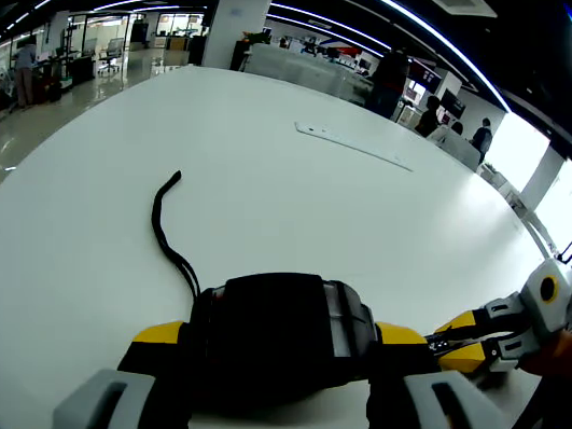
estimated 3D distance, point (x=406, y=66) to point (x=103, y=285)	309.6 cm
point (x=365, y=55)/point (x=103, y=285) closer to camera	Point (x=103, y=285)
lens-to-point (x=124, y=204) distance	17.7 cm
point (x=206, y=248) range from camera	17.4 cm
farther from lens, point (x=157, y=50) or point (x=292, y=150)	Point (x=157, y=50)
